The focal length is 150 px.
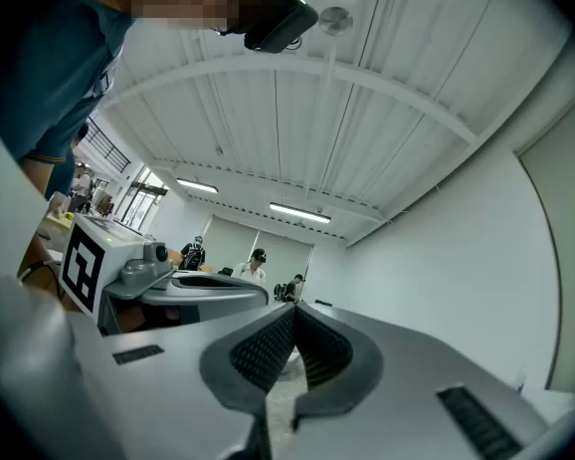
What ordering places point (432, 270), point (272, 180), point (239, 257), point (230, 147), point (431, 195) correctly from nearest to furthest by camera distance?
point (432, 270) → point (431, 195) → point (230, 147) → point (272, 180) → point (239, 257)

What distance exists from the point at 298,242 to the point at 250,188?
2043mm

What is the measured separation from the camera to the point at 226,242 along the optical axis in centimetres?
437.8

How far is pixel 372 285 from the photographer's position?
2374mm

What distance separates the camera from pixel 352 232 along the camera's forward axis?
3.580 metres

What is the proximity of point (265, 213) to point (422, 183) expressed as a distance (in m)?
3.548

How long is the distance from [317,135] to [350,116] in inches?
16.97

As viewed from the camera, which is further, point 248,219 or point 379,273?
point 248,219

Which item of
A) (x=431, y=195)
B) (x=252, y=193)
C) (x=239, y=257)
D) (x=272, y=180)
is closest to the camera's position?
(x=431, y=195)

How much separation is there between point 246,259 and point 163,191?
410.3 centimetres

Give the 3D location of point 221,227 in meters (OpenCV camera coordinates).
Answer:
(-2.060, -0.081, 4.520)

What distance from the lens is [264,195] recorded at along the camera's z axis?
127.12 inches

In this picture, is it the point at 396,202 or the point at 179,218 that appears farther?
the point at 179,218

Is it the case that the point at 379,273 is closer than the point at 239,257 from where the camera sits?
Yes

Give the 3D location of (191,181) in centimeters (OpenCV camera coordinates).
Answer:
(-203.5, -101.6, 285.2)

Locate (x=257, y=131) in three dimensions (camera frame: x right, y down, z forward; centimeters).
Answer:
(-40.1, -124.7, 172.2)

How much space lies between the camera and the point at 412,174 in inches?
58.10

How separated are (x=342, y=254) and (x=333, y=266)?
0.430 meters

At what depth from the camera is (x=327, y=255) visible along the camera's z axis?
4028mm

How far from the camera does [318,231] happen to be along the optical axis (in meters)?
4.216

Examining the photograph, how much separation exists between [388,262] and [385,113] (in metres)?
2.065

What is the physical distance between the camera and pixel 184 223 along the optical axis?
4.445 metres

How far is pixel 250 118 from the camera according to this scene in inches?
61.31
